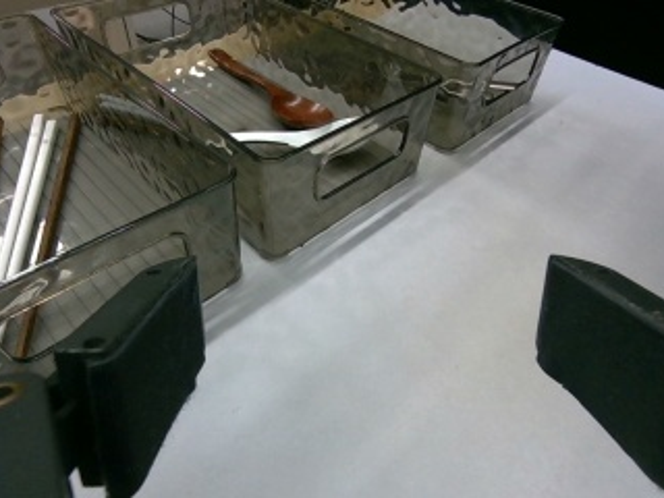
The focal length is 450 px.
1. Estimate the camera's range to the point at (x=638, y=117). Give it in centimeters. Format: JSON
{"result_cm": 44.1}
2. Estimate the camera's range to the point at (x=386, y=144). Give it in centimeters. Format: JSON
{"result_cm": 31.1}
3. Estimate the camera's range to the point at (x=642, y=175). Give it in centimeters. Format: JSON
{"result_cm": 37.3}
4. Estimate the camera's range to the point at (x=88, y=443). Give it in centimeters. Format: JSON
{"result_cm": 6.6}
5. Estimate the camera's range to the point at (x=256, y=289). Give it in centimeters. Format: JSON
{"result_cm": 26.5}
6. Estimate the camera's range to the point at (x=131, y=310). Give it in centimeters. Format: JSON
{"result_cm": 7.5}
